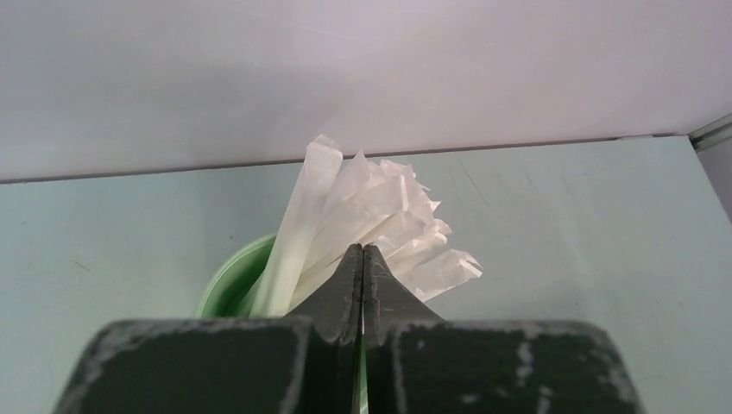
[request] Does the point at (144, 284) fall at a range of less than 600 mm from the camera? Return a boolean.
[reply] True
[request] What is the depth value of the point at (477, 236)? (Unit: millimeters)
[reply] Approximately 417 mm.
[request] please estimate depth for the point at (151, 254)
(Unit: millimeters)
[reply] Approximately 320 mm.
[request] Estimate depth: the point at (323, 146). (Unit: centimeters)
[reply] Approximately 15.5 cm.
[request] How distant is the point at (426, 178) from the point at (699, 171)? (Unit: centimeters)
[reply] Approximately 46.7 cm.
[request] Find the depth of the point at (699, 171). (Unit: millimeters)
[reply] Approximately 565 mm.
